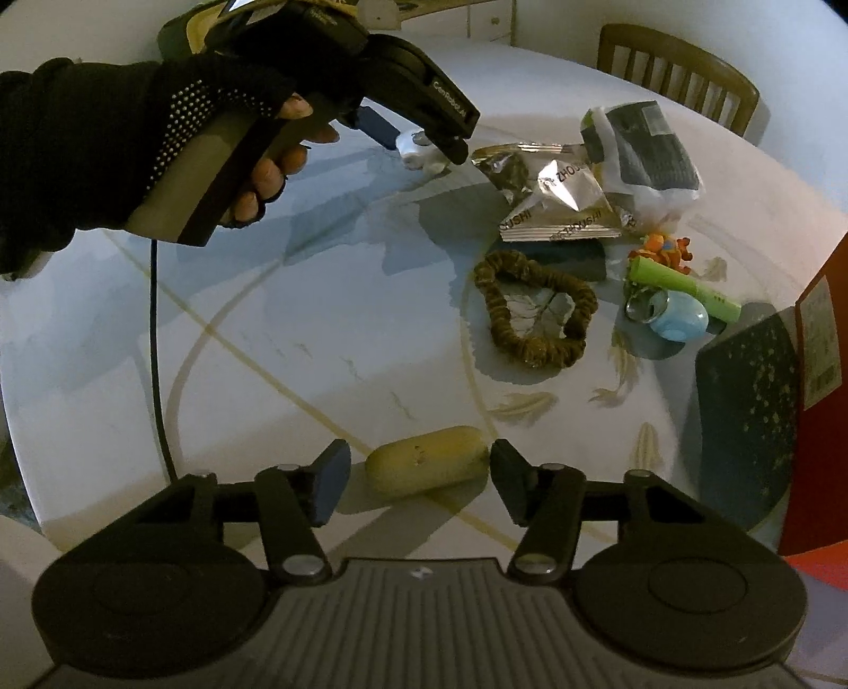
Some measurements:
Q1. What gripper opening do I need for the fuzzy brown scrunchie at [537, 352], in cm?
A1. 6.4 cm

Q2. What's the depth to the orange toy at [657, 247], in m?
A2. 0.219 m

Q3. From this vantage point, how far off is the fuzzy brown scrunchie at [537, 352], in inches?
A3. 7.3 in

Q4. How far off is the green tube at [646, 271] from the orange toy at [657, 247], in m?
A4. 0.035 m

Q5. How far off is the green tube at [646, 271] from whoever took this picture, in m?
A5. 0.202 m

